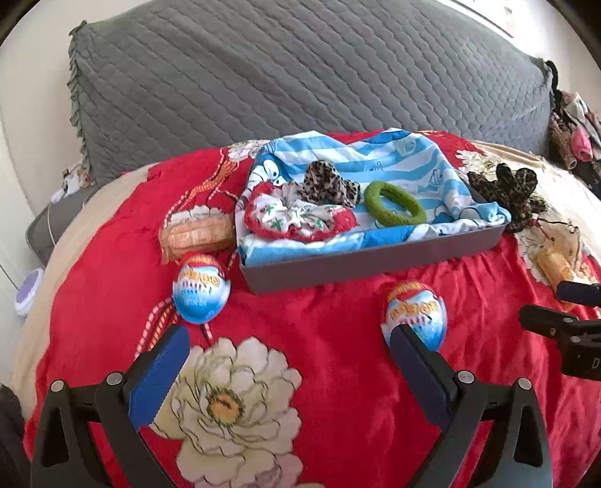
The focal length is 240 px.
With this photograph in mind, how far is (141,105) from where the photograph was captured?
46.7cm

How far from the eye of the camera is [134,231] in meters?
0.281

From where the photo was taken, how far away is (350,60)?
0.513 meters

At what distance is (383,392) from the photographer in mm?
141

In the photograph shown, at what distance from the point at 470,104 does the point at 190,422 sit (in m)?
1.059

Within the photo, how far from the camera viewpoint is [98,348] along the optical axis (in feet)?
0.515

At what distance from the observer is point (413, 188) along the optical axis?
0.319 metres

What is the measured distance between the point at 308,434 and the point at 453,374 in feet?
0.371

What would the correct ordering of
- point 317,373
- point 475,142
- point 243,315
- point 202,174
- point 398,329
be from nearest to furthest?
point 398,329 → point 317,373 → point 243,315 → point 202,174 → point 475,142

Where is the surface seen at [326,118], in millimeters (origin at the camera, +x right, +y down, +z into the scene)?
(73, -343, 594)

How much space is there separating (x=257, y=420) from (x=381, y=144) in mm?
397

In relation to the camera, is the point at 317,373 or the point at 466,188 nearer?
the point at 317,373

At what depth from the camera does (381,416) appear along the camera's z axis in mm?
128

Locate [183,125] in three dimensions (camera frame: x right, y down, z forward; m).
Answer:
(-0.307, -0.322, 0.533)

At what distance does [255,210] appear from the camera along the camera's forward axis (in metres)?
0.224

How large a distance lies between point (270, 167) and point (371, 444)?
341mm

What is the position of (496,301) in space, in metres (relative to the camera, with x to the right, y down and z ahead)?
(0.194, 0.053, 0.174)

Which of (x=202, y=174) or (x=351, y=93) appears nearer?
(x=202, y=174)

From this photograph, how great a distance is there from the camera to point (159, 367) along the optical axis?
73mm

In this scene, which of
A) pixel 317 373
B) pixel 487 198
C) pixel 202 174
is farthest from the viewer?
pixel 202 174

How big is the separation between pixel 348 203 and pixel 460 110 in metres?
0.738

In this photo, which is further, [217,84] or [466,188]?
[217,84]

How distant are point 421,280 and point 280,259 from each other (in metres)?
0.134
